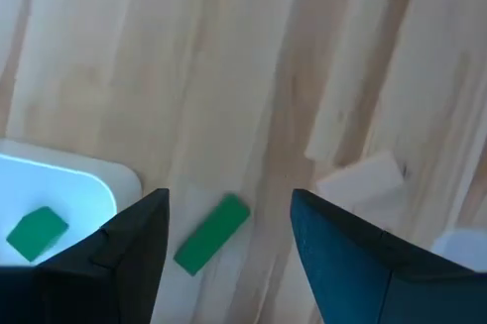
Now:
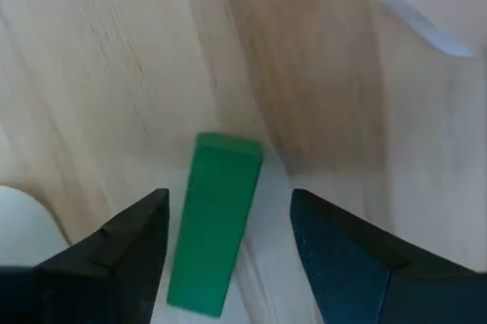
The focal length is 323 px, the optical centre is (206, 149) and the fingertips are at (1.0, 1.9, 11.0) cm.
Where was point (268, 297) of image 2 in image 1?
[215, 281]
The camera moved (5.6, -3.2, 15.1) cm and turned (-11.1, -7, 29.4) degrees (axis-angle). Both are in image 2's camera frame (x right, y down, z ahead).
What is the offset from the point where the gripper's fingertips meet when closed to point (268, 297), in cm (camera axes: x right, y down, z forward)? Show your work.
In image 1: (215, 281)
Lens distortion: small
Without the rotation = (215, 281) rotated by (11.1, 7, -29.4) degrees = (298, 187)
Parallax in y = 187 − 297 = -110 px
Pixels from centre = 187 − 149 = 38 px
Depth = (focal length × move down − pixels from centre × move ahead) / parallax = (323 × (-3.2) − 38 × 15.1) / (-110) = (-1033.6 − 573.8) / (-110) = -1607.4 / (-110) = 14.6 cm
Right of the camera = (x − centre x) × depth / focal length = (268 − 206) × 14.6 / 323 = 2.8 cm
Down from the camera = (y − centre y) × depth / focal length = (297 − 149) × 14.6 / 323 = 6.7 cm
From the fingertips = (right, down, depth) − fingertips = (2.8, 6.7, 14.6) − (1.0, 1.9, 11.0) = (1.8, 4.8, 3.6) cm
Would closing now pinch that exact spot? no
